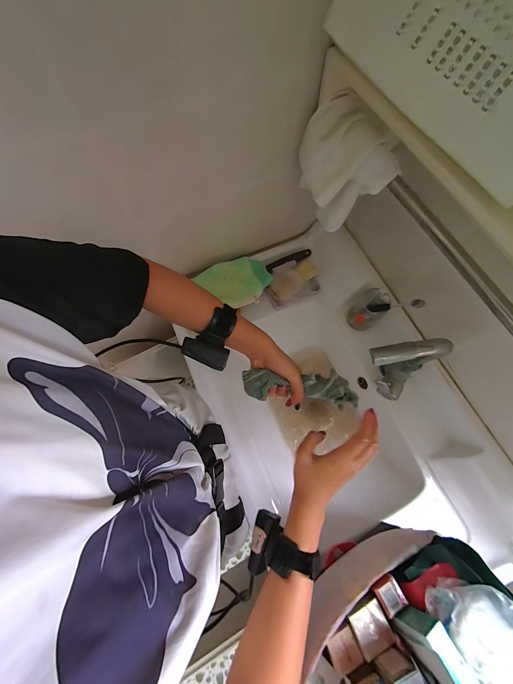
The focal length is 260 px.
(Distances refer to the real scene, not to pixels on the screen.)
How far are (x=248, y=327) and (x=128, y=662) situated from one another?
332mm

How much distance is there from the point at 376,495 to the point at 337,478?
301 millimetres

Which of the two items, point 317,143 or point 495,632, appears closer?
point 495,632

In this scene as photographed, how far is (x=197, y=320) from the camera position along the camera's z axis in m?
0.381

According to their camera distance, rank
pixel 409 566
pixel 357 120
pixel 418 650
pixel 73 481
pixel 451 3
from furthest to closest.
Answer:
pixel 357 120, pixel 409 566, pixel 418 650, pixel 451 3, pixel 73 481

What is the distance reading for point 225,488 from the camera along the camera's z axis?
0.384 m

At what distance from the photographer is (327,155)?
0.412m

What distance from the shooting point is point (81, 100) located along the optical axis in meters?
0.286

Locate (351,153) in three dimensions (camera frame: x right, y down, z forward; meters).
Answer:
(0.139, -0.275, 0.384)

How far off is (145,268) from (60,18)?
207 mm

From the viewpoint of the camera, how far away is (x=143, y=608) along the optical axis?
0.570ft

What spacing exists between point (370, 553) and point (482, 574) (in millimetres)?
136

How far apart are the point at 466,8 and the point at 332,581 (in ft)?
2.076

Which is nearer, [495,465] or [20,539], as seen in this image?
[20,539]

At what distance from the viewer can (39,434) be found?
0.169m

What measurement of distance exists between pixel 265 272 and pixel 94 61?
421 millimetres

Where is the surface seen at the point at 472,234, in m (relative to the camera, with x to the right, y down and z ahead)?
(0.309, -0.154, 0.378)

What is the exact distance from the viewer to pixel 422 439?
0.556 metres

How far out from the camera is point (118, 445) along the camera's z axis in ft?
0.701

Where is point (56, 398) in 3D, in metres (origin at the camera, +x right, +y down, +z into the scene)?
(-0.145, 0.041, 0.192)

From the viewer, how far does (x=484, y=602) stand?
0.286 metres

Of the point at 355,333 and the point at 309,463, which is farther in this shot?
the point at 355,333

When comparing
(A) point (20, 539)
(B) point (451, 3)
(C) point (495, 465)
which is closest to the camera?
(A) point (20, 539)
